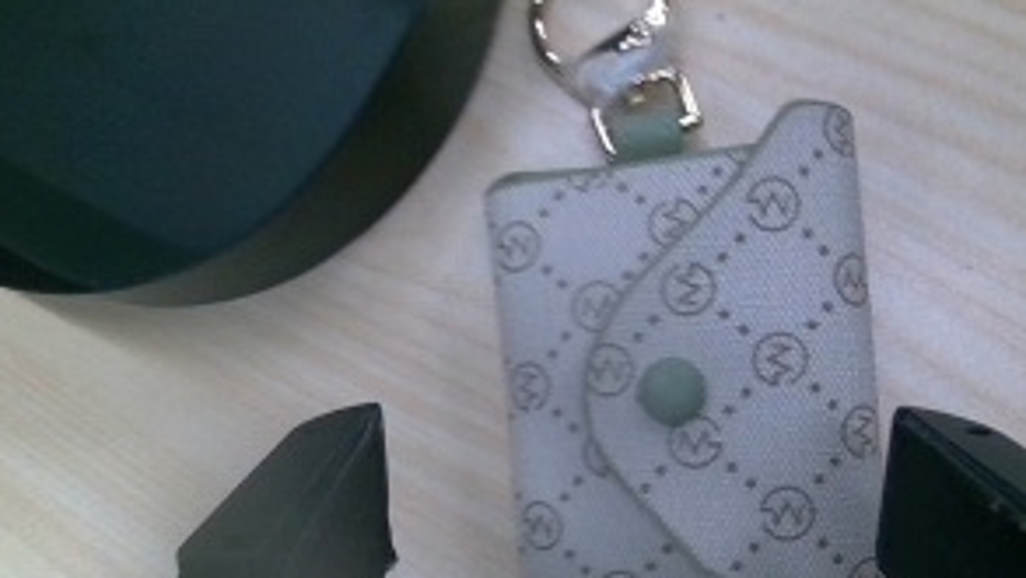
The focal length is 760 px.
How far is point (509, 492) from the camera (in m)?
0.154
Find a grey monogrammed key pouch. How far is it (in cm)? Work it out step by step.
Position in the image: (684, 260)
Opposite edges: (512, 465), (875, 434)
Size in pixels = √((875 - 512)² + (465 - 434)²) = 364 px
Physical size ≈ 6.1 cm
Distance = focal length · physical size / size in pixels = 760 · 6.1 / 364 = 12.7 cm
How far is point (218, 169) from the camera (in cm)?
16.1
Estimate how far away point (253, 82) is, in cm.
15.8
